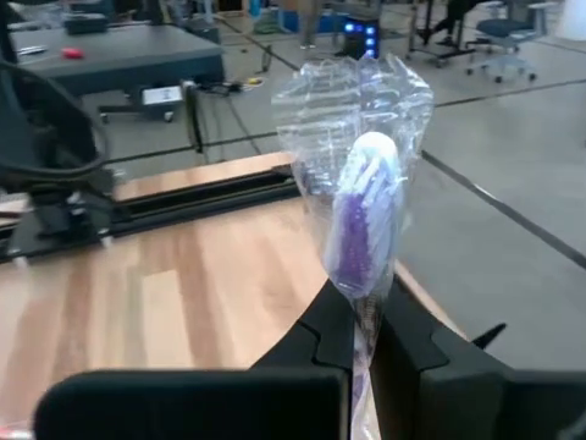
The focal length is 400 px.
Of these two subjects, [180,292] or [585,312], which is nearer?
[180,292]

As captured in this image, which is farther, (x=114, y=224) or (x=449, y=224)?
(x=449, y=224)

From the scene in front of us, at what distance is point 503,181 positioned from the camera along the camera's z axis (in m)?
2.315

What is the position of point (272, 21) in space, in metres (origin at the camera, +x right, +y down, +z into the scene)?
(-0.281, -2.865, 5.718)

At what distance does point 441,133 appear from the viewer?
291.8 cm

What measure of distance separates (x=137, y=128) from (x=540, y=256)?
2850 mm

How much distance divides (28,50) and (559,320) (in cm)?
191.9

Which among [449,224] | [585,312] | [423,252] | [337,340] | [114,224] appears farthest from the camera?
[449,224]

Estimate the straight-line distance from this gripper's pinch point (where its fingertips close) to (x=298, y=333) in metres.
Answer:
0.041

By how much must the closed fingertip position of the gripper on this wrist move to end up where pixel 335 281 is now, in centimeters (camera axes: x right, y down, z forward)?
(-0.9, -0.5, -2.4)

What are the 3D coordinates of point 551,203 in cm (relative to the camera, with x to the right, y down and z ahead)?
(145.0, -9.3, 210.8)

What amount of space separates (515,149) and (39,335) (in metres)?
2.940

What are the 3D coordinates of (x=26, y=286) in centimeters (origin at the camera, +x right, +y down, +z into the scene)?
(-33.2, 8.3, 51.4)

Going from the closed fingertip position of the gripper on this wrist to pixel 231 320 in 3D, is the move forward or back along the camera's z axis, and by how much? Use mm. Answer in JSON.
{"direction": "forward", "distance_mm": 340}

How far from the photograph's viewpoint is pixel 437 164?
252.8 centimetres

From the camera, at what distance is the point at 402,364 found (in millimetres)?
65

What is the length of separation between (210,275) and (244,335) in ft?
0.362

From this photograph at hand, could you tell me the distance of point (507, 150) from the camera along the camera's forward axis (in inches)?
104.12

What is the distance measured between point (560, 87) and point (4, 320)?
15.198ft

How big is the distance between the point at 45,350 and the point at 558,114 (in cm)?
384.1

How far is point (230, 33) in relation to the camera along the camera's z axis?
5.576 metres

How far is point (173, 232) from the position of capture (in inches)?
23.38

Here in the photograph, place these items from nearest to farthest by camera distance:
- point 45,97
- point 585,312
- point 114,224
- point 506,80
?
point 45,97
point 114,224
point 585,312
point 506,80

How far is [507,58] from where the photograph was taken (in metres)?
4.013

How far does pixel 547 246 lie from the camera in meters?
1.814

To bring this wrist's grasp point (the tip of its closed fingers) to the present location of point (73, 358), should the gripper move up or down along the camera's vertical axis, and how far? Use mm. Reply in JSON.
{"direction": "down", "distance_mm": 124}

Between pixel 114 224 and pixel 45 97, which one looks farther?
pixel 114 224
